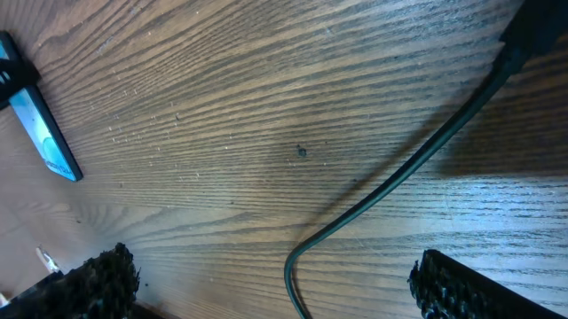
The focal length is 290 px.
[request] Is the gripper going to be short of the phone near [32, 112] even after moving 50 cm in the direction it points?
[a] Yes
[b] No
[reply] [b]
[request] Left or right of the gripper: the phone near [32, 112]?
[a] left
[b] right
[reply] [a]
